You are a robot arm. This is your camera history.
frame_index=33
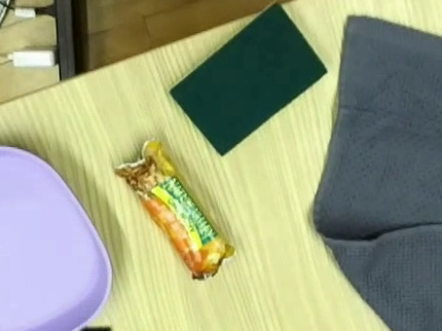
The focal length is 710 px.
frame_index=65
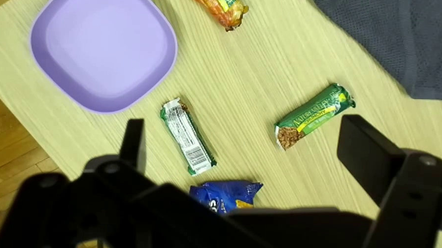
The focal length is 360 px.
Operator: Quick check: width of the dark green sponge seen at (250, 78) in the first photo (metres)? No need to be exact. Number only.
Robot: 0.07
